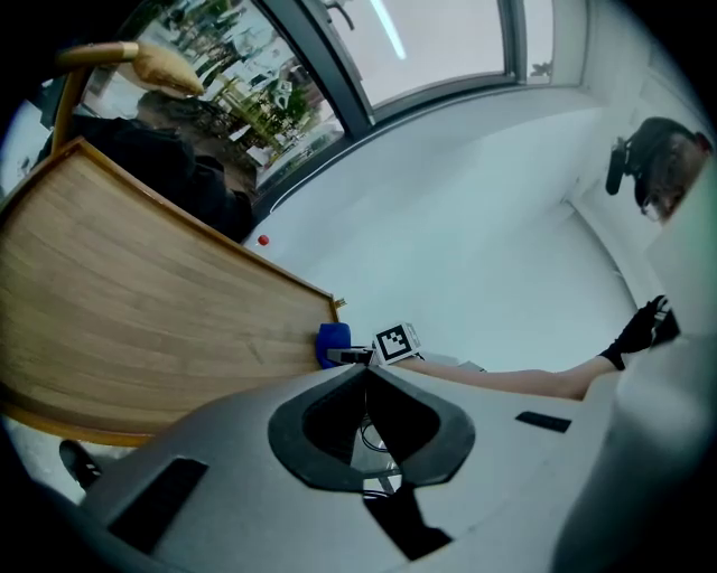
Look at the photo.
the spot at (337,357) / the cloth at (332,341) distance ... 4.0 cm
depth of the cloth at (332,341) ... 35.9 cm
the spot at (254,377) camera depth ... 20.4 cm
